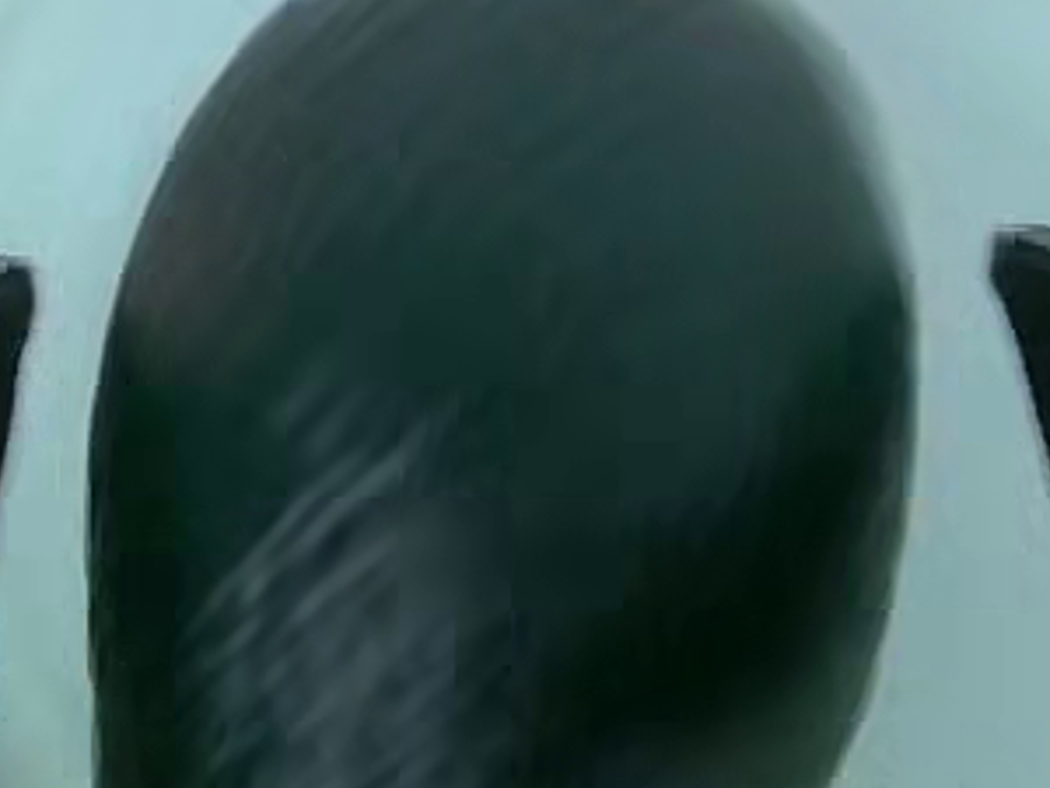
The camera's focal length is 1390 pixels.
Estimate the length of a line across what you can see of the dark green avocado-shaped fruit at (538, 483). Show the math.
Physical size ≈ 5.5 cm
Endpoints: (92, 483), (908, 483)
Apparent size = 908 − 92 = 816 px
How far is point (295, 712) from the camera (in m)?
0.07
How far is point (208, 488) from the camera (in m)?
0.08
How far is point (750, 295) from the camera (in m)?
0.09
